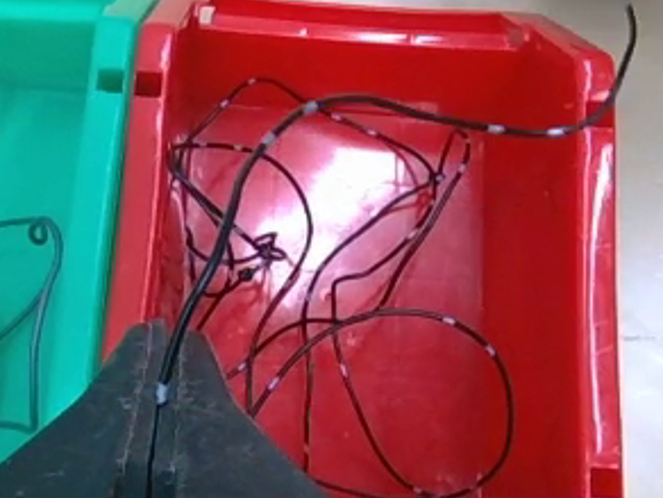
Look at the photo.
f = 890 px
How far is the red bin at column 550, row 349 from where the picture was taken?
23.5 centimeters.
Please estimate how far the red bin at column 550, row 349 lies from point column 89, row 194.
12.2 centimeters.
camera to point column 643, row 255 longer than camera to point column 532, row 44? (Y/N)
Y.
